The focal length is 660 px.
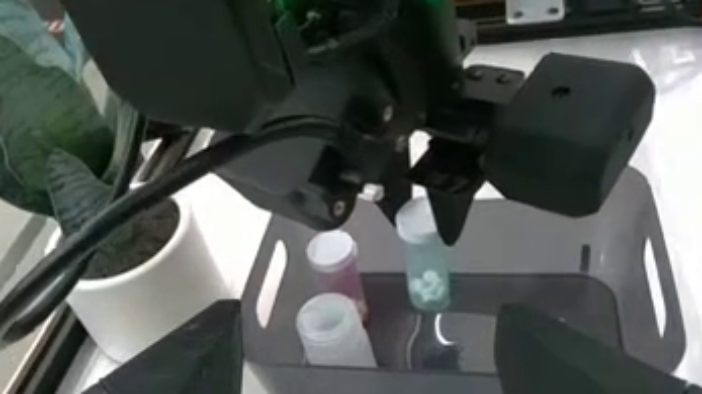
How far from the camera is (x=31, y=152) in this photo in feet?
0.990

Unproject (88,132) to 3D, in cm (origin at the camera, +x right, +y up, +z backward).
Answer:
(-13.1, 3.2, -31.8)

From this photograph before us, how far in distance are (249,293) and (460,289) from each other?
13.7cm

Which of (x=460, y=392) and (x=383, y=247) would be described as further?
(x=383, y=247)

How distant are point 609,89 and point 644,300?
0.170m

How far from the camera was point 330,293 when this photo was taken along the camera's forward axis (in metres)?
0.366

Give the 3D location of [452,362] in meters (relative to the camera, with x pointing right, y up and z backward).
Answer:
(0.056, -0.094, -0.371)

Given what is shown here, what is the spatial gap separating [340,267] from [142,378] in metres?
0.283

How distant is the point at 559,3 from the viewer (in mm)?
619

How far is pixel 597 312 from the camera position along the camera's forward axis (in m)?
0.378

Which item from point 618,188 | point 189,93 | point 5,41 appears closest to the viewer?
point 189,93

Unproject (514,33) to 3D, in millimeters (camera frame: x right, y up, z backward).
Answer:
(150, 151, -619)

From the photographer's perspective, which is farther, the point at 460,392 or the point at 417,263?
the point at 417,263

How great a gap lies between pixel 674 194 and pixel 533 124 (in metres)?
0.270

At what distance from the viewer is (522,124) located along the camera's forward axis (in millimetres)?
220

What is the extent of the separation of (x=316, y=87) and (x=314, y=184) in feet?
0.103

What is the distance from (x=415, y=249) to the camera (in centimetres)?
32.3

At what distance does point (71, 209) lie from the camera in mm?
339

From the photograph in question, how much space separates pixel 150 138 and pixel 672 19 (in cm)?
46.8

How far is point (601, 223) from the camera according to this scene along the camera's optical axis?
1.207 ft

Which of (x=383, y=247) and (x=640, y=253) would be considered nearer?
(x=640, y=253)

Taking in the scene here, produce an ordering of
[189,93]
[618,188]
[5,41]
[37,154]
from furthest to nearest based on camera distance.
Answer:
[618,188] > [37,154] > [5,41] > [189,93]

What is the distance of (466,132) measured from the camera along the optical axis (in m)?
0.245
